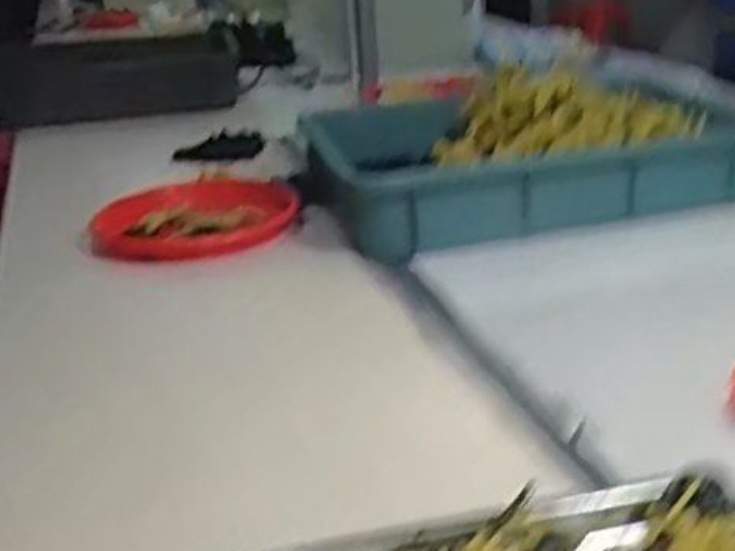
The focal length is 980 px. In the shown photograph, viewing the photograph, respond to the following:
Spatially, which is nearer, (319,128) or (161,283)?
(161,283)

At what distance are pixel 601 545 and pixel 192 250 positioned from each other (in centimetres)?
64.1

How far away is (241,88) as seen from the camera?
73.85 inches

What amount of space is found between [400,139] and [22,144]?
0.68 metres

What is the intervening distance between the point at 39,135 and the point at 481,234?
88.7 cm

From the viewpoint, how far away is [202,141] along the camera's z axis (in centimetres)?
152.0

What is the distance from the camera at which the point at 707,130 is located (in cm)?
115.3

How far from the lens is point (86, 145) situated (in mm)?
1658

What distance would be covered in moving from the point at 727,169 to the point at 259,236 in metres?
0.58

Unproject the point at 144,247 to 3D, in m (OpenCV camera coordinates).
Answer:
(-0.239, -0.030, 1.078)

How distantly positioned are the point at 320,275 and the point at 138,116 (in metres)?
0.82

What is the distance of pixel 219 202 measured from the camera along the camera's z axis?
1.21 meters

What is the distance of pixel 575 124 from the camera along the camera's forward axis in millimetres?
1212

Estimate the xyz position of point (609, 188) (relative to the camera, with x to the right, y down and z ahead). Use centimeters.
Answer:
(27.5, -10.0, 109.7)

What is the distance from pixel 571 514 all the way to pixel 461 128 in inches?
32.04

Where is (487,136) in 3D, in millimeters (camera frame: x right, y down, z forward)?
(154, -178, 1252)

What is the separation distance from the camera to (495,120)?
1.28m

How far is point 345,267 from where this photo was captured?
105.4 cm

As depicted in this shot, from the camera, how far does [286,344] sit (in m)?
1.08

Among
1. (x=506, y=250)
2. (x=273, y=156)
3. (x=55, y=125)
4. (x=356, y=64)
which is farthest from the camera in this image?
(x=356, y=64)

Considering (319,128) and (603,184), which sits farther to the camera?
(319,128)

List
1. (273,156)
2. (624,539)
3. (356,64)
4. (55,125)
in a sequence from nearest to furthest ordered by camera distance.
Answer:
(624,539) < (273,156) < (55,125) < (356,64)
